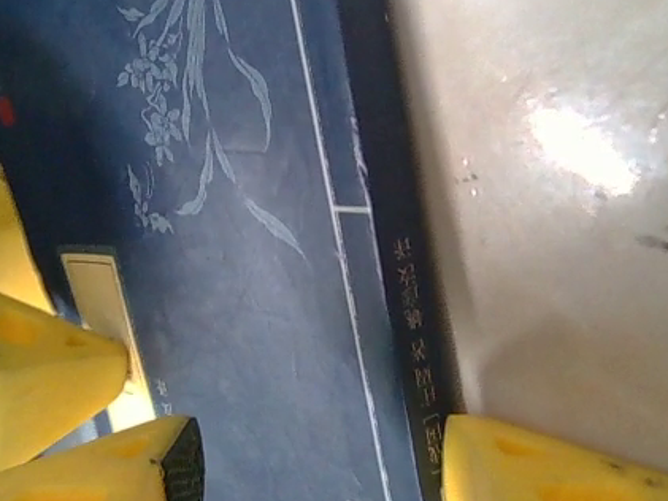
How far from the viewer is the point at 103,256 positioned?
148 mm

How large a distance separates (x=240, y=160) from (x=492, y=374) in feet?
0.176

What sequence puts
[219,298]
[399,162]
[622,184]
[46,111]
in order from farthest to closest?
[46,111], [219,298], [399,162], [622,184]

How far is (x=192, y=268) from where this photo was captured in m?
0.128

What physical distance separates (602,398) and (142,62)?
9.8 cm

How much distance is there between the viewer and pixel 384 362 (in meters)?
0.098

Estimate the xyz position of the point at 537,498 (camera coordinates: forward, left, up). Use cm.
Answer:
(6.9, -2.2, -2.7)

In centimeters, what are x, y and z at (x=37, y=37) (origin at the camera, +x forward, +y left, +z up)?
(14.1, 7.0, 5.0)

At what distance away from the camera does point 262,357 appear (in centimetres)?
12.1

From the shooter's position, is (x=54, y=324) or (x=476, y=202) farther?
(x=54, y=324)

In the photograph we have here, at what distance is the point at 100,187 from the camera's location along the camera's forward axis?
13.8 cm

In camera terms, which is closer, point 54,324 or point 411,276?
point 411,276

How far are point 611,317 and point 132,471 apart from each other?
5.9cm

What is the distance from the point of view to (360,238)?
9.3 cm

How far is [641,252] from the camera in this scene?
0.223 feet

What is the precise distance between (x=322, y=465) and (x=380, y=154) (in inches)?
2.43

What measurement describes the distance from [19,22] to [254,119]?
0.083m

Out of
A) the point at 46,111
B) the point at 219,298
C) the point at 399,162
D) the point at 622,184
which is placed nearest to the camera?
the point at 622,184

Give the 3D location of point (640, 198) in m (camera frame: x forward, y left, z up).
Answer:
(0.066, -0.032, 0.005)

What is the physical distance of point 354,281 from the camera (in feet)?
0.317

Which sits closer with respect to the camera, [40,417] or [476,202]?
[476,202]

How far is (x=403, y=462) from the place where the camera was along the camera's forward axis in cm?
10.2
